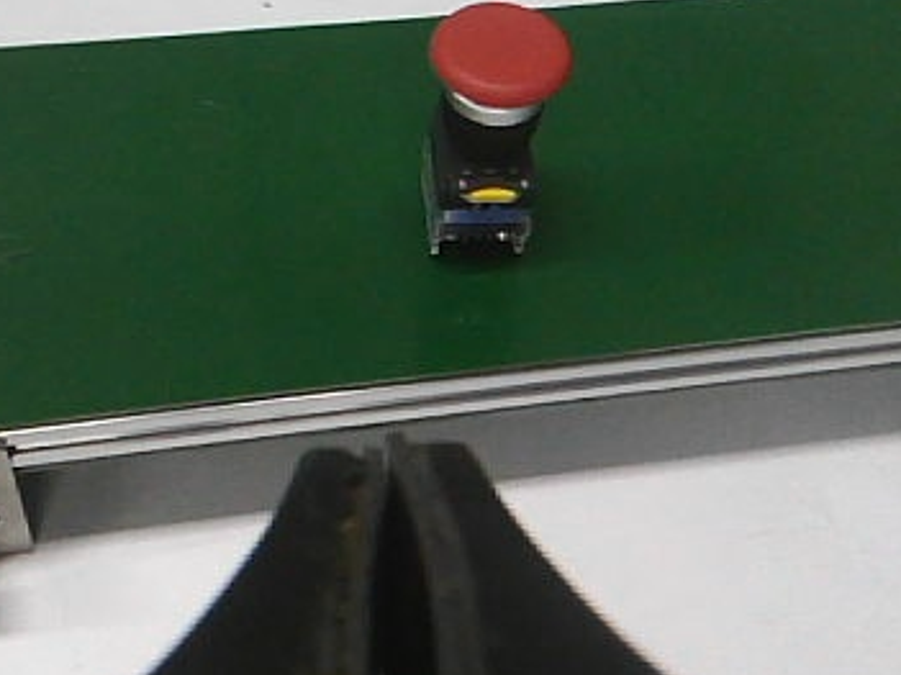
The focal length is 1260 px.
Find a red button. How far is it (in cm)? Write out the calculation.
Pixel: (499, 55)
Endpoints: (429, 55), (571, 55)
Span in the image = 571 − 429 = 142 px
Physical span ≈ 3.7 cm
Depth = focal length × physical span / span in the image = 1260 × 3.7 / 142 = 32.8 cm
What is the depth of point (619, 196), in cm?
40.6
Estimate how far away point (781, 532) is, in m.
0.414
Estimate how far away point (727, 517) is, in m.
0.416
